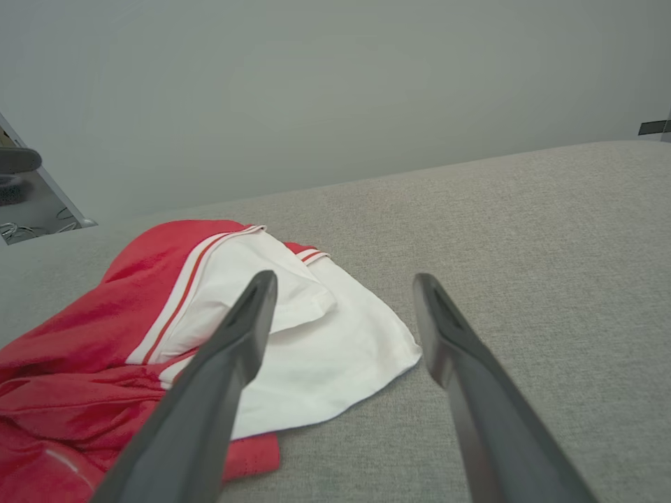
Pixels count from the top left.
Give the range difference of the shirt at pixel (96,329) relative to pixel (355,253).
-2.9in

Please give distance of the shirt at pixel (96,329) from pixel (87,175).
26.7in

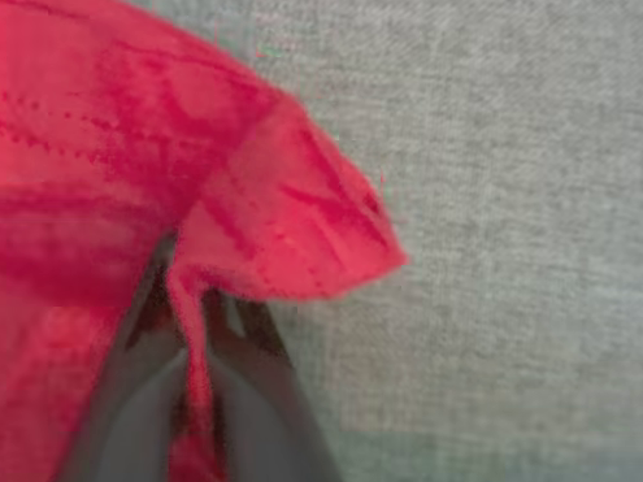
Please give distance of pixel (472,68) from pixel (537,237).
1.2in

